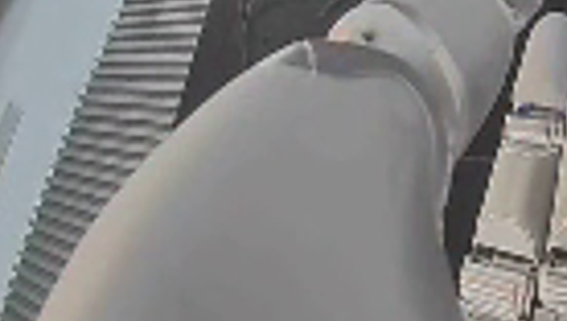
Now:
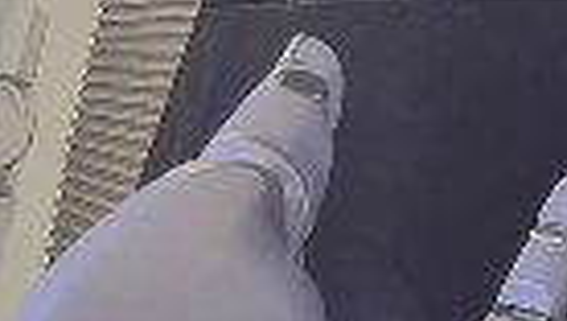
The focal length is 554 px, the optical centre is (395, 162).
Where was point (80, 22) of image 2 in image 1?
[51, 127]
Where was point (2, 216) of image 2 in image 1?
out of view
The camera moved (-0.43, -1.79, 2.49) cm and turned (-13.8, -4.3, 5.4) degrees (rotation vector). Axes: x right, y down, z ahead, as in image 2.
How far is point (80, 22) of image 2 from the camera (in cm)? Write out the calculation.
Match in image 1: (51, 127)
Lens distortion: too large to triangulate
Depth ≈ 132.8 cm
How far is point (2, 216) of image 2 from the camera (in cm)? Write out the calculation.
Match in image 1: out of view, so can't triangulate
Depth ≈ 135.0 cm
